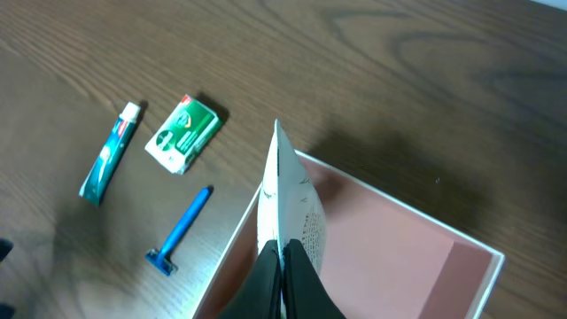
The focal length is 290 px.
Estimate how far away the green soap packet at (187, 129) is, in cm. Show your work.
Actual size ≈ 8.9 cm
Edges: (161, 163), (206, 106)
Size in pixels = √((206 - 161)² + (163 - 106)²) = 73 px
Distance = focal length · actual size / size in pixels = 290 · 8.9 / 73 = 35.4 cm
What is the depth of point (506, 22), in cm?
32.5
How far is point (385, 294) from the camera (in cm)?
30.2
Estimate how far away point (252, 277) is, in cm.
7.1
